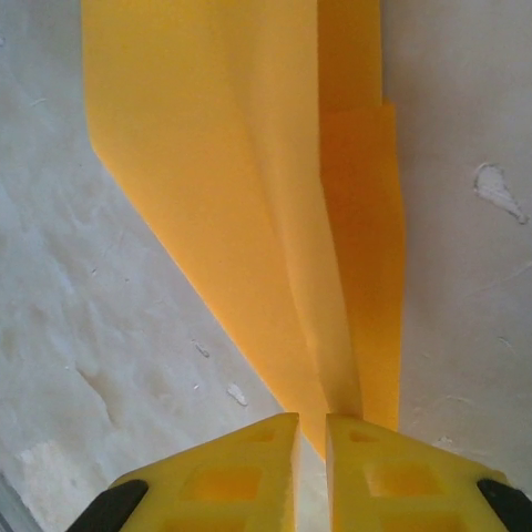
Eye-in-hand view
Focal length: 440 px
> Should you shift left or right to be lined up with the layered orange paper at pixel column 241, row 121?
Left.
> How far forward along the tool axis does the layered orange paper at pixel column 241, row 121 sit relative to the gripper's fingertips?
4.1 cm.
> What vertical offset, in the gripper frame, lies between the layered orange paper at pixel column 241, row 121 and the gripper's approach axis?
5.9 cm up.
